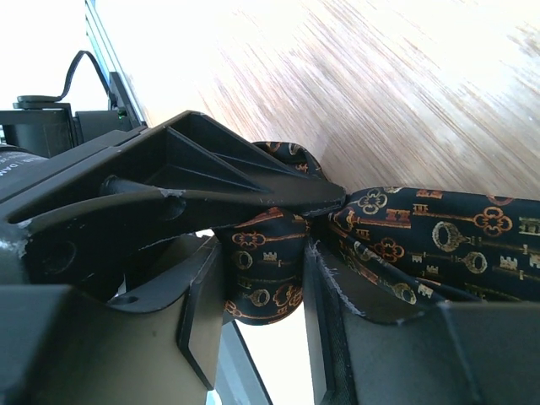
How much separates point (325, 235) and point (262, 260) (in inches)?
1.65

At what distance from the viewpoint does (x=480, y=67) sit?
0.337 ft

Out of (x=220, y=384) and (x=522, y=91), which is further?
(x=220, y=384)

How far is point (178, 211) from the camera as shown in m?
0.11

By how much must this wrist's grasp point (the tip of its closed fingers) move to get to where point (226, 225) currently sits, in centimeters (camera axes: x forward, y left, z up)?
(-2.9, 1.3, 0.9)

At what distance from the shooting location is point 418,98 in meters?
0.12

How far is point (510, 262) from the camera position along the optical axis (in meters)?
0.10

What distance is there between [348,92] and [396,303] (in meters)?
0.10

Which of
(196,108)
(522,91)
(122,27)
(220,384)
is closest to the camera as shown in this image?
(522,91)

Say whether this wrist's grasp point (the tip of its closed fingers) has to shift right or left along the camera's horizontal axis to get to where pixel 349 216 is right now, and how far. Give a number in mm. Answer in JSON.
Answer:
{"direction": "right", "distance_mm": 36}

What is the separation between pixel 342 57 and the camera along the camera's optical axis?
5.77 inches

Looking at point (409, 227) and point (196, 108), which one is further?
point (196, 108)

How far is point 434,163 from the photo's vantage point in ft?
0.40

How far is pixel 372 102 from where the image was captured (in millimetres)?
138

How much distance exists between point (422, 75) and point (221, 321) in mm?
118

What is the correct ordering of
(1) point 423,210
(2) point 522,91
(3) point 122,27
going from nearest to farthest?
(2) point 522,91, (1) point 423,210, (3) point 122,27

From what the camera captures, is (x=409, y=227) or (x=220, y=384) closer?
(x=409, y=227)

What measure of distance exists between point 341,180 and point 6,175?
5.09 inches

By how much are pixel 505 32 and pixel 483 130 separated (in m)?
0.03

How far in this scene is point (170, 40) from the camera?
0.30m

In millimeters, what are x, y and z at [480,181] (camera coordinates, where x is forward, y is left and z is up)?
(109, -70, 7)

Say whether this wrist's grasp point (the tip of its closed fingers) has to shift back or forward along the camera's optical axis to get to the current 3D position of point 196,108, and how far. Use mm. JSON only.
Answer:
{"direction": "forward", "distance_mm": 133}

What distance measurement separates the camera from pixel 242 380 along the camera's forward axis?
0.29m

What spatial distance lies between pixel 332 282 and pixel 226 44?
193 mm

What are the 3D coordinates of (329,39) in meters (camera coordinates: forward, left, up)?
(0.151, -0.027, 0.075)

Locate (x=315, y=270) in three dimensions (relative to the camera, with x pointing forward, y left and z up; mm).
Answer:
(119, -16, -25)

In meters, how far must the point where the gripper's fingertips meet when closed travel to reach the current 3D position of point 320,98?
0.07
